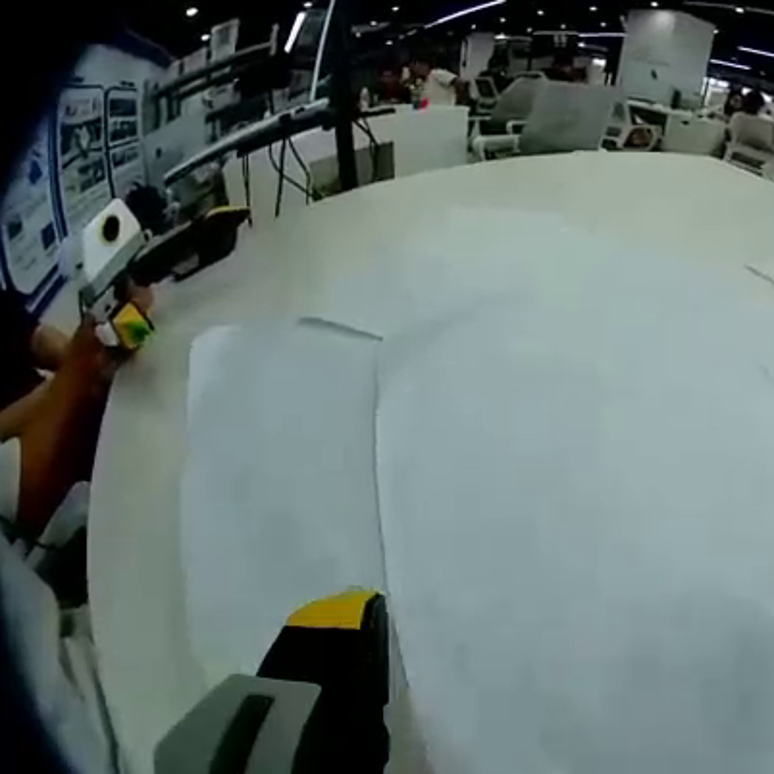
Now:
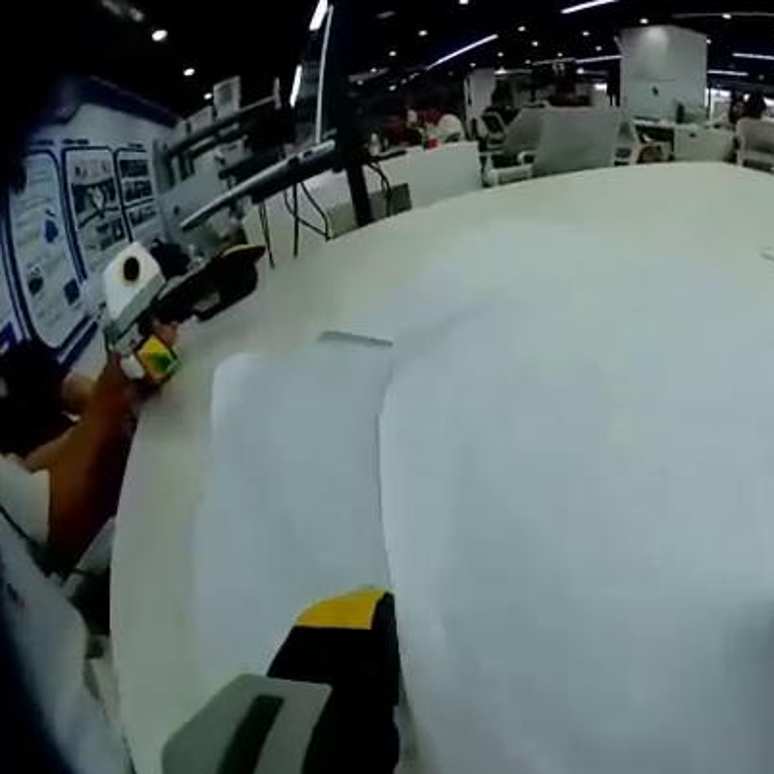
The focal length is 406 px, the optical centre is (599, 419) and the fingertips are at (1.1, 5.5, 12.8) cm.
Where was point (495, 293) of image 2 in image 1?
[481, 284]
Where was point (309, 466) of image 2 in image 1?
[291, 457]
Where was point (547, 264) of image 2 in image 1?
[535, 256]
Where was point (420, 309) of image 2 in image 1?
[404, 293]
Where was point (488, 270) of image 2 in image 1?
[474, 256]
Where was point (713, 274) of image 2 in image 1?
[698, 284]
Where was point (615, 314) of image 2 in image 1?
[600, 321]
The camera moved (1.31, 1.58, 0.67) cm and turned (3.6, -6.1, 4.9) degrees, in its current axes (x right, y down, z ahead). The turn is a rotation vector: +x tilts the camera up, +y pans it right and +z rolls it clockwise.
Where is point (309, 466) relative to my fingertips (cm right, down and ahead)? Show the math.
Match in image 1: (291, 457)
Lens distortion: large, but it has little effect on this depth
Corrected for the turn = (291, 457) rotated by (-3.6, 6.1, -4.9) degrees = (357, 502)
Disparity in x = 357 − 309 = 48 px
Pixels from centre = 357 − 599 = -242 px
Depth = (focal length × move right − pixels from centre × move ahead) ÷ disparity = (406 × 1.31 − (-242) × 0.67) ÷ 48 = (531.86 − (-162.14)) ÷ 48 = 694 ÷ 48 = 14.5 cm
Right of the camera ≈ -12.8 cm
Down from the camera ≈ 2.1 cm
Offset = (right, down, depth) − fingertips = (-12.8, 2.1, 14.5) − (1.1, 5.5, 12.8) = (-13.9, -3.4, 1.7) cm
Would the fingertips close on that exact spot? no
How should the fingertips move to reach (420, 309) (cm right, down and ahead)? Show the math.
Match in image 1: (404, 293)
Lens distortion: too large to triangulate
Depth by eye ≈ 25.4 cm
Right of the camera ≈ -12.4 cm
Down from the camera ≈ -7.6 cm
Offset = (right, down, depth) − fingertips = (-12.4, -7.6, 25.4) − (1.1, 5.5, 12.8) = (-13.5, -13.1, 12.6) cm
Would the fingertips close on that exact spot? no
